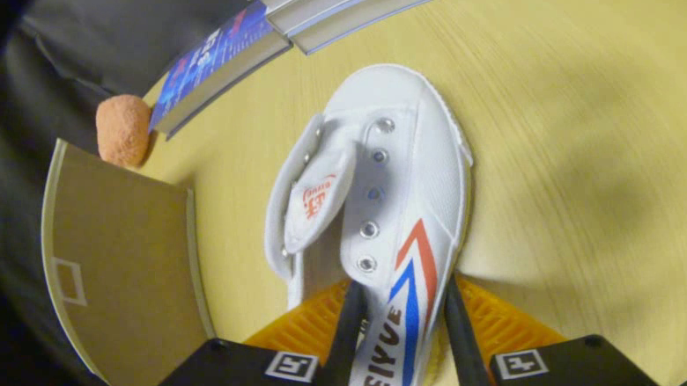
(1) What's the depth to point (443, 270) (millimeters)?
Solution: Approx. 116 millimeters
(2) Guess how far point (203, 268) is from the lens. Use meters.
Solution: Approx. 0.259 meters
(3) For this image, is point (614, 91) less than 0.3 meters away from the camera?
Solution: Yes
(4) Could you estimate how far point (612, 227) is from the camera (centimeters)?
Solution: Approx. 9.8 centimeters
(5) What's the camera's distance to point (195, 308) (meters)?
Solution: Approx. 0.238 meters
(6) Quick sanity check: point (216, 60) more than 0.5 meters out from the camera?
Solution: No
